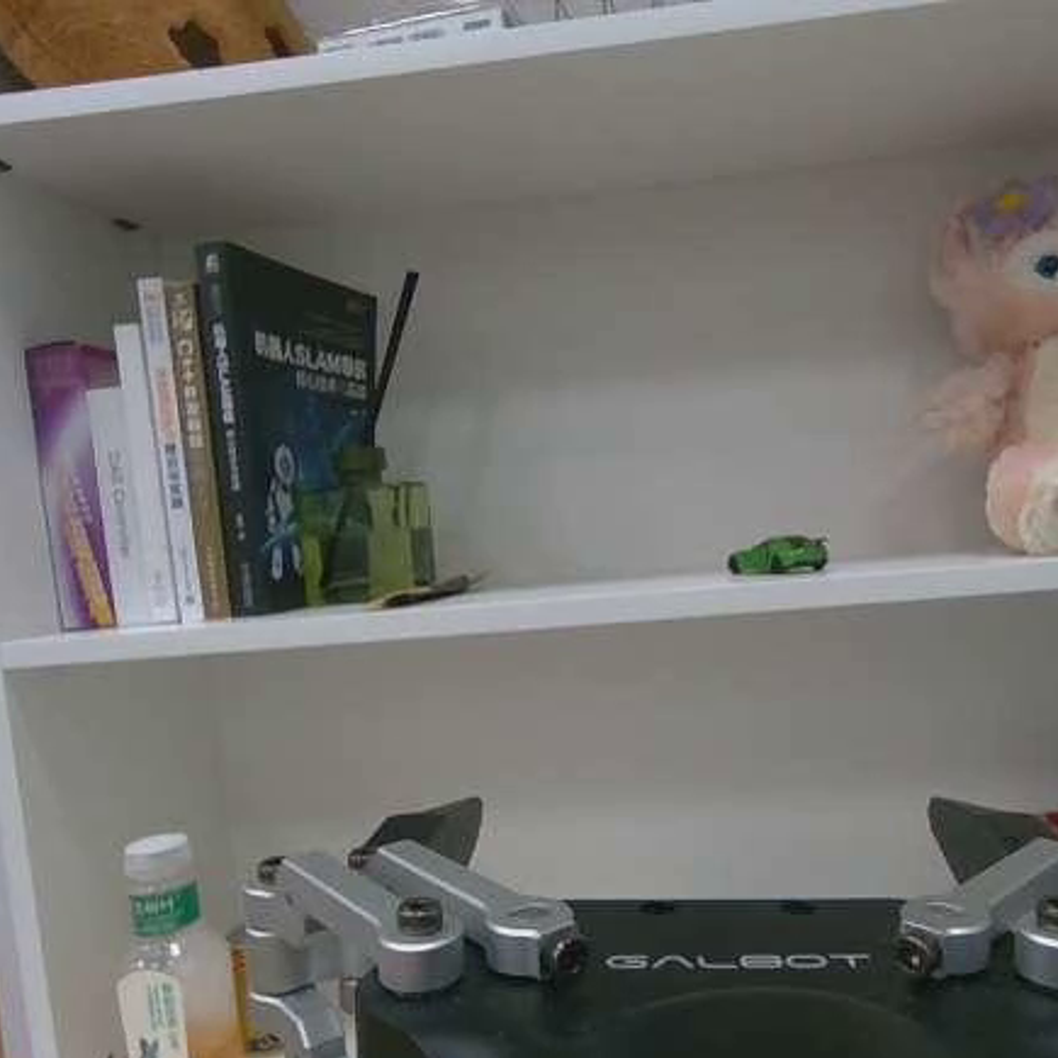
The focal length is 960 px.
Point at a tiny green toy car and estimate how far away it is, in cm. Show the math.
Pixel: (786, 553)
Edge pixels: (727, 558), (827, 552)
Size in pixels = sqrt((827 - 727)**2 + (558 - 552)**2) = 100 px
True size ~ 7.2 cm
Distance from the camera = focal length * true size / size in pixels = 960 * 7.2 / 100 = 69.1 cm
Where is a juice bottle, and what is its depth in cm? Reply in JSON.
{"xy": [176, 986], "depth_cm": 61.6}
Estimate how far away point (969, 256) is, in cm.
70.8
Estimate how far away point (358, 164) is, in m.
0.704
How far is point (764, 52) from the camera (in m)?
0.585
